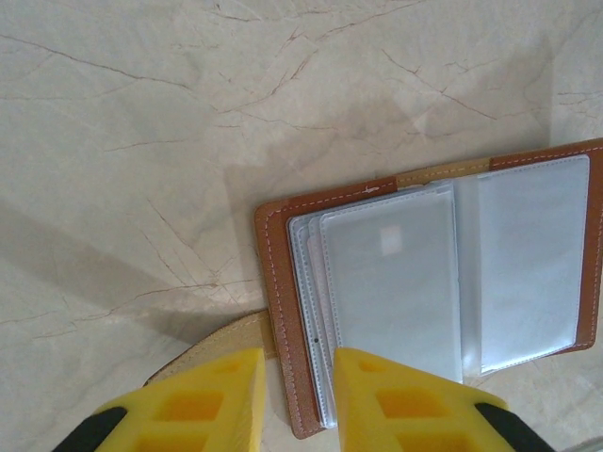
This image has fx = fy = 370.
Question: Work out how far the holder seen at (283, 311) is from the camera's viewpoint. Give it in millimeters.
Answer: 139 mm

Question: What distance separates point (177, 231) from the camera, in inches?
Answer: 5 in

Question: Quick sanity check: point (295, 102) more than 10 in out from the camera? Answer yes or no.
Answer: No

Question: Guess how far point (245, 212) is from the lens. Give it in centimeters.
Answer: 13 cm

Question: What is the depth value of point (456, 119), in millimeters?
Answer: 150 mm

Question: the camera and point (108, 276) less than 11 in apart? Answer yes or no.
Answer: Yes

